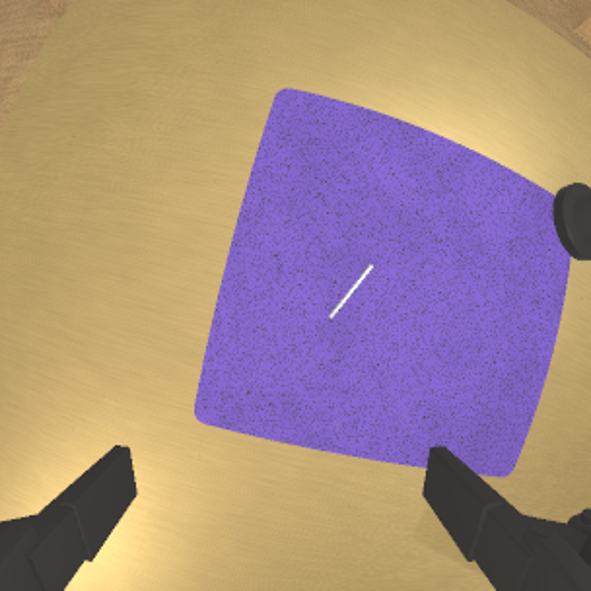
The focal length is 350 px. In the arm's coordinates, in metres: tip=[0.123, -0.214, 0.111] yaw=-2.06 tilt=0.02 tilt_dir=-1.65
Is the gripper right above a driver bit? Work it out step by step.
Driver bit: pixel (350, 292)
Going straight down, the gripper lands at: (275, 361)
Gap right in the picture ≈ 0.064 m
Gap up in the picture ≈ 0.059 m
Picture right, in the arm's axes = (cos(yaw), sin(yaw)) = (cos(-2.06), sin(-2.06)) = (-0.470, -0.883)
Picture up, in the arm's axes = (-sin(yaw), cos(yaw)) = (0.883, -0.470)
Move = gap right × picture right + gap up × picture up = 0.064 × (-0.470, -0.883) + 0.059 × (0.883, -0.470) = (0.022, -0.084) m
Goal = tip + move = (0.123, -0.214) + (0.022, -0.084) = (0.145, -0.298) m
Distance to move = √(0.022² + (-0.084)²) = 0.087 m
Lined up (within 0.02 m)? 0.087 ≥ 0.02, so no
